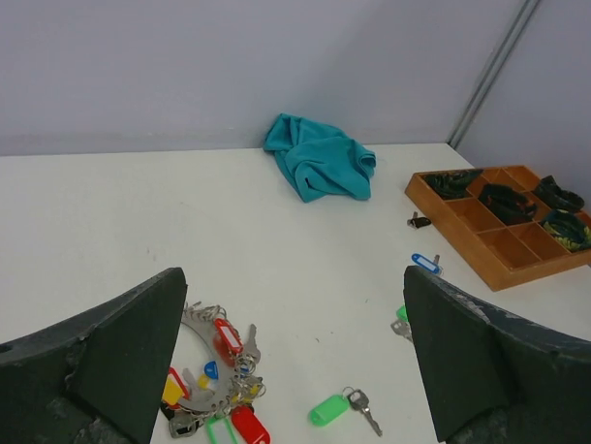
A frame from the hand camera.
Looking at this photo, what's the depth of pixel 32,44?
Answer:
52.3cm.
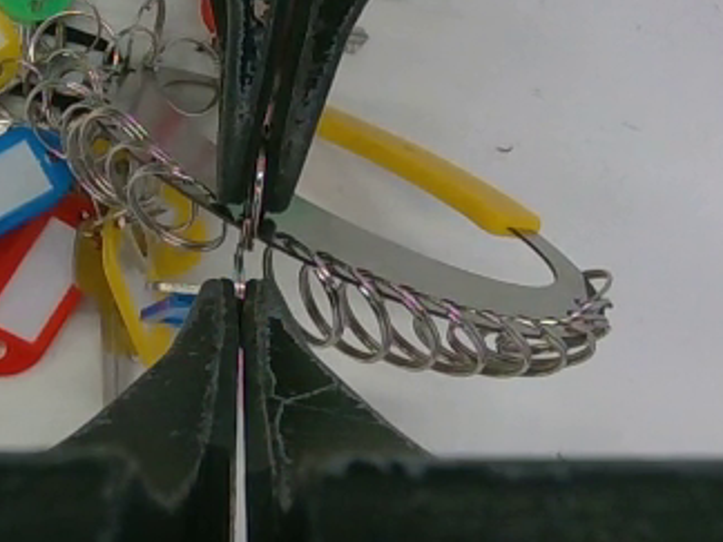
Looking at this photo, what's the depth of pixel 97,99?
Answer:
20.4cm.
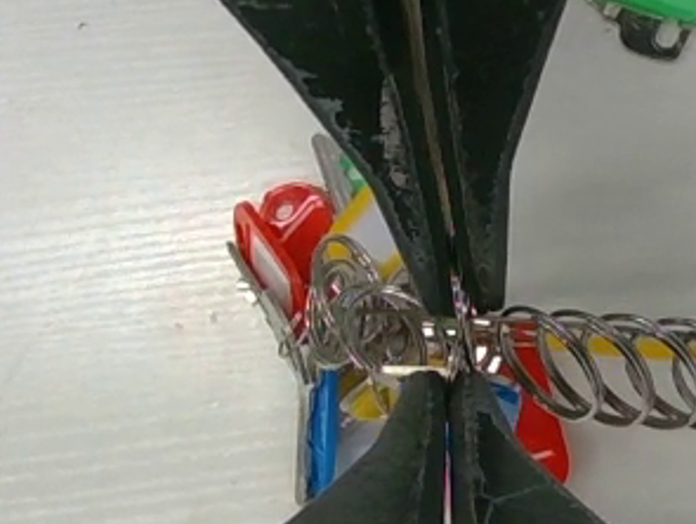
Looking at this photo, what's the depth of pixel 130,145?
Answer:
27.9cm.
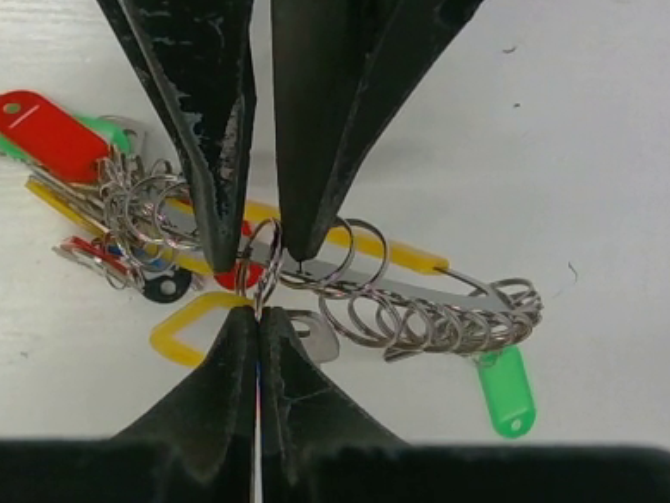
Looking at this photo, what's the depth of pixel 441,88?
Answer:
28.8cm.
